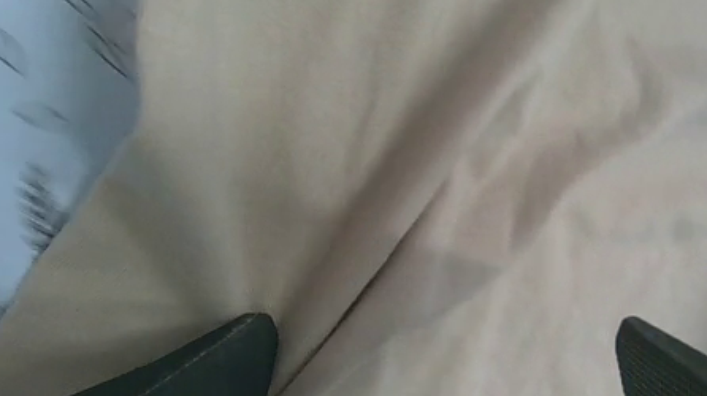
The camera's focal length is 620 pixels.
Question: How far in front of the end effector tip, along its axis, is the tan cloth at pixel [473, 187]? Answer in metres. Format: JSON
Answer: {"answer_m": 0.042}

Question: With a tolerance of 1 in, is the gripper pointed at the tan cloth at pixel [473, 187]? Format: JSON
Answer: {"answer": true}

